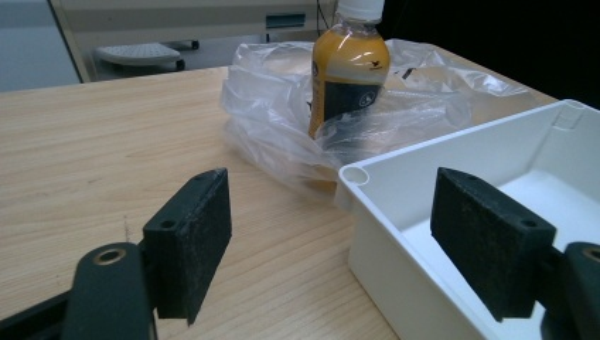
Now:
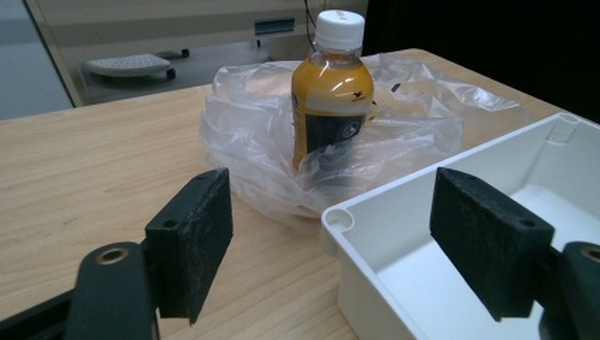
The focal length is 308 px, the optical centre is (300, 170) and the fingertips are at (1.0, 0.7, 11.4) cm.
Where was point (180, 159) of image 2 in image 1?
[197, 131]
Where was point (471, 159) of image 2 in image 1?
[480, 135]
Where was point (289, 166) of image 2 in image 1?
[306, 133]
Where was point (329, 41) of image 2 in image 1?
[351, 11]
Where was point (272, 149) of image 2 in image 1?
[290, 117]
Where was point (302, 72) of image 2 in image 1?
[323, 42]
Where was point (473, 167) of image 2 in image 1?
[480, 146]
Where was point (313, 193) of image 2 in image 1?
[330, 152]
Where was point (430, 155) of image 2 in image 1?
[442, 126]
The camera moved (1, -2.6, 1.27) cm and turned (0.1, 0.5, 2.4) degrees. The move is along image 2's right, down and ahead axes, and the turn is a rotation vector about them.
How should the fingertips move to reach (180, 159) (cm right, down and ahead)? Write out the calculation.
In image 1: (197, 131)
Lens distortion: small
With the camera's turn undone = (197, 131) rotated by (-0.1, -0.5, -2.4) degrees = (192, 136)
Parallax in y = 136 - 159 = -23 px
Pixels from centre = 136 - 170 = -34 px
Depth = (focal length × move down - pixels from centre × move ahead) / parallax = (308 × (-2.6) - (-34) × 1.27) / (-23) = (-800.8 - (-43.18)) / (-23) = -757.62 / (-23) = 32.9 cm
Right of the camera = (x - centre x) × depth / focal length = (180 - 300) × 32.9 / 308 = -12.8 cm
Down from the camera = (y - centre y) × depth / focal length = (159 - 170) × 32.9 / 308 = -1.2 cm
Offset = (right, down, depth) - fingertips = (-12.8, -1.2, 32.9) - (1.0, 0.7, 11.4) = (-13.8, -1.9, 21.5) cm
Between the fingers? no
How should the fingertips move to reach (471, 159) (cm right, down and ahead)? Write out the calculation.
In image 1: (480, 135)
Lens distortion: small
With the camera's turn undone = (480, 135) rotated by (-0.1, -0.5, -2.4) degrees = (475, 128)
Parallax in y = 128 - 159 = -31 px
Pixels from centre = 128 - 170 = -42 px
Depth = (focal length × move down - pixels from centre × move ahead) / parallax = (308 × (-2.6) - (-42) × 1.27) / (-31) = (-800.8 - (-53.34)) / (-31) = -747.46 / (-31) = 24.1 cm
Right of the camera = (x - centre x) × depth / focal length = (471 - 300) × 24.1 / 308 = 13.4 cm
Down from the camera = (y - centre y) × depth / focal length = (159 - 170) × 24.1 / 308 = -0.9 cm
Offset = (right, down, depth) - fingertips = (13.4, -0.9, 24.1) - (1.0, 0.7, 11.4) = (12.4, -1.6, 12.7) cm
Between the fingers? no
